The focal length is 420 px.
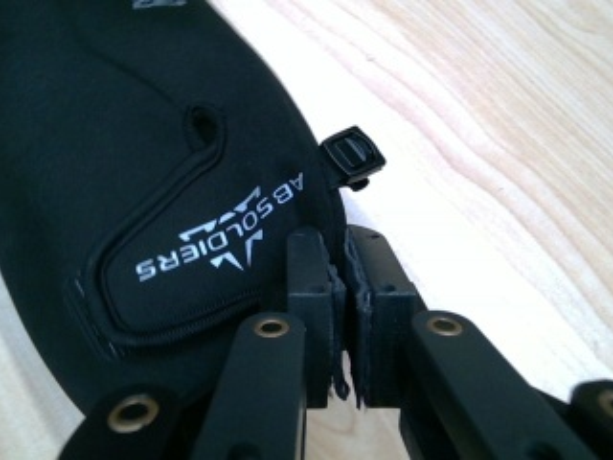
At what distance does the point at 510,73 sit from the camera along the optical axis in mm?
219

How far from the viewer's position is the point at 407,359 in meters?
0.073

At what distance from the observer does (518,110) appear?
0.212 meters

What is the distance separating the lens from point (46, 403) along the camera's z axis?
14.7 cm

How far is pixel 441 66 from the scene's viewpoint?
0.216 meters

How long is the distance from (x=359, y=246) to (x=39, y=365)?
0.132 meters

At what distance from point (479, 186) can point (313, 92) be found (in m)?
0.091

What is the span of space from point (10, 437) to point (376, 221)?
16.0cm

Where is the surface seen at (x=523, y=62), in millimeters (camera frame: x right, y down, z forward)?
(116, -89, 223)

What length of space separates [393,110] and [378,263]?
0.138m

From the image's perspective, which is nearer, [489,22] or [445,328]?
[445,328]

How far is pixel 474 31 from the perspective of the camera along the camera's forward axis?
226 millimetres

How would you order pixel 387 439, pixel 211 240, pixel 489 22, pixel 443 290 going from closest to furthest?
pixel 211 240 → pixel 387 439 → pixel 443 290 → pixel 489 22

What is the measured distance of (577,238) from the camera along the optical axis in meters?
0.192

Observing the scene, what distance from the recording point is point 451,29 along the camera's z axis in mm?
225

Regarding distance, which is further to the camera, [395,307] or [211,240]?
[211,240]

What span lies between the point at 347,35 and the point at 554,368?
18.3 centimetres

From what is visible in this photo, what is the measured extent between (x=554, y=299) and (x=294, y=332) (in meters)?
0.157

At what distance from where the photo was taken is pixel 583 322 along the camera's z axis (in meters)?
0.179

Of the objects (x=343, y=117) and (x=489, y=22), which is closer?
(x=343, y=117)

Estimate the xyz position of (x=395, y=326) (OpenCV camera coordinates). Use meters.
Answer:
(0.016, 0.018, 0.076)

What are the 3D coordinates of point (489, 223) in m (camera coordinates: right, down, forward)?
(0.082, -0.003, 0.189)

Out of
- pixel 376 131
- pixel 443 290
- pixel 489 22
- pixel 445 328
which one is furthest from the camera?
pixel 489 22
